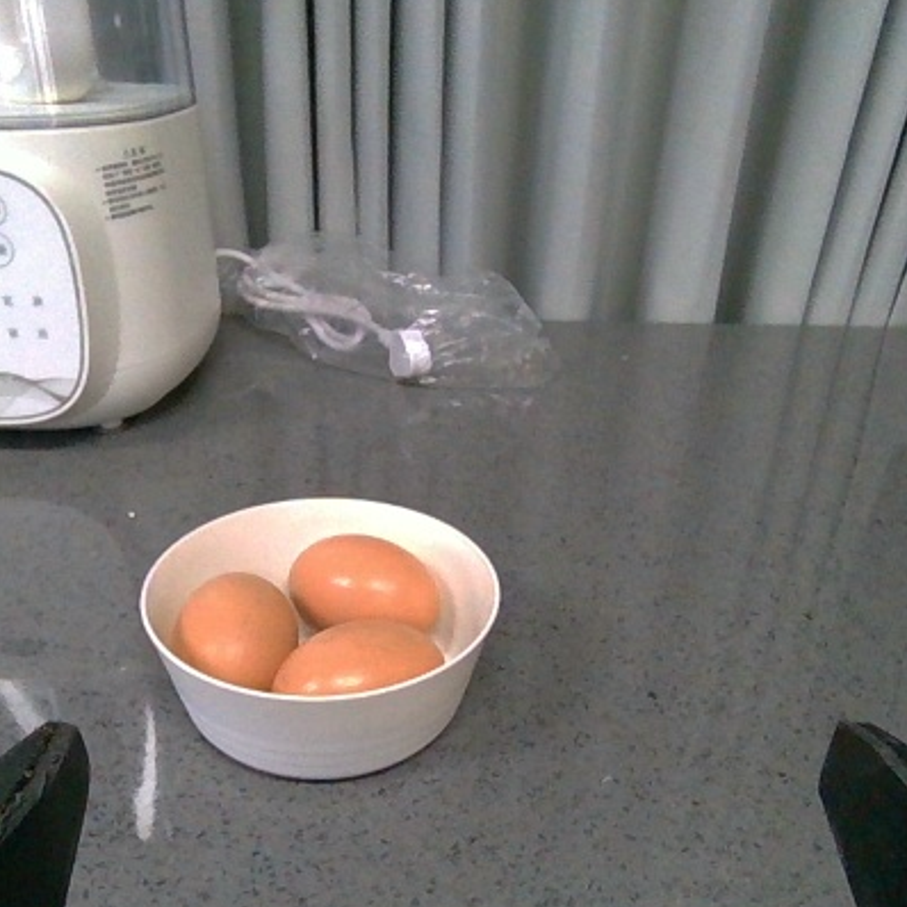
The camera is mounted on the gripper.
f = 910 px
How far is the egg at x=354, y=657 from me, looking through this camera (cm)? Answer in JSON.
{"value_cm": 27.5}
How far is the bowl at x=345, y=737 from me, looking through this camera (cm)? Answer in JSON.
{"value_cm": 26.9}
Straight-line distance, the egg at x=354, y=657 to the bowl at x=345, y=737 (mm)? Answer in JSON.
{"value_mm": 24}
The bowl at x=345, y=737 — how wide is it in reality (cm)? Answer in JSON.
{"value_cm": 10.9}
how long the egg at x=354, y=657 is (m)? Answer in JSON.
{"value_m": 0.050}
